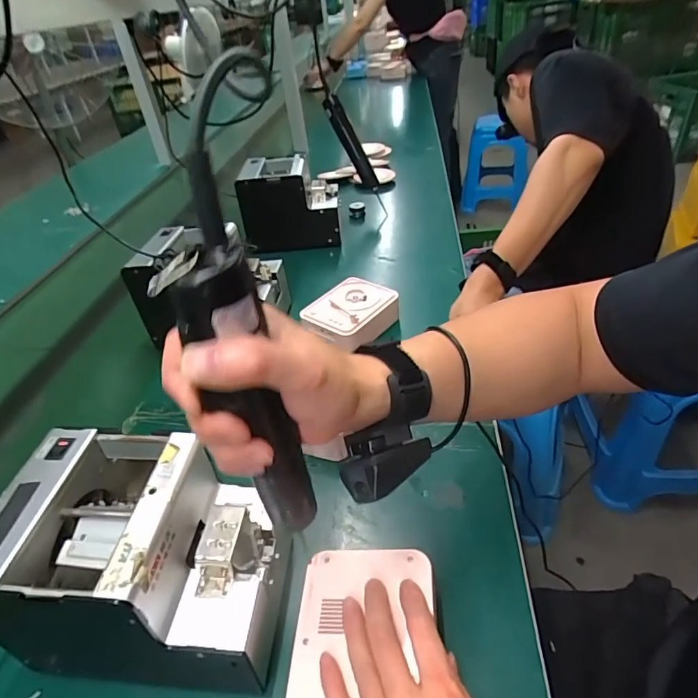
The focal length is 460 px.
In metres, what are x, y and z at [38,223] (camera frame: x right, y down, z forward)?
(-0.786, -0.319, 1.164)

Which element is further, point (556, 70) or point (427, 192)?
point (427, 192)

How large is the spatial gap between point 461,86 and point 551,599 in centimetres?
250.2

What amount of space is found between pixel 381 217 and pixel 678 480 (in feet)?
3.07

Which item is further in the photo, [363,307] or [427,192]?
[427,192]

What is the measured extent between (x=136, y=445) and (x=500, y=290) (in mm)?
522

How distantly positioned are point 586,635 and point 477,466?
0.18 metres

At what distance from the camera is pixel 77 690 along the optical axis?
0.35m

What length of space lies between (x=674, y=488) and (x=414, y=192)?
0.94 meters

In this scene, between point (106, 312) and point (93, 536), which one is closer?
point (93, 536)

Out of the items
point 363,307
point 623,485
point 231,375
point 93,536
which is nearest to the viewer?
point 231,375

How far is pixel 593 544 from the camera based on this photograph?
1.13 metres

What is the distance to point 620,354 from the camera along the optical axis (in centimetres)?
33.7

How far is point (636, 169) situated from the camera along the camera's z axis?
81.0cm

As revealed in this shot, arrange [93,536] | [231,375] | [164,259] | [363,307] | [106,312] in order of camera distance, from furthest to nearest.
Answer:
[106,312]
[363,307]
[164,259]
[93,536]
[231,375]

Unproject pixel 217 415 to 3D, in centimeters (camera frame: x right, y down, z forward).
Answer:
(-6.8, 3.4, 24.0)

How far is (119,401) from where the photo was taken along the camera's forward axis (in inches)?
29.18

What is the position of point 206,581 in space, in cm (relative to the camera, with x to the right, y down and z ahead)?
(-10.1, 16.5, 33.4)

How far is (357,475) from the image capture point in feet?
0.96

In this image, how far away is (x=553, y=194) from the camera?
2.230 feet

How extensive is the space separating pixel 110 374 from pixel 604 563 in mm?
1125

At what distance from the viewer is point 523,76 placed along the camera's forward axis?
40.21 inches

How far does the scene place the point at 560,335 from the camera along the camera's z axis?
358 millimetres
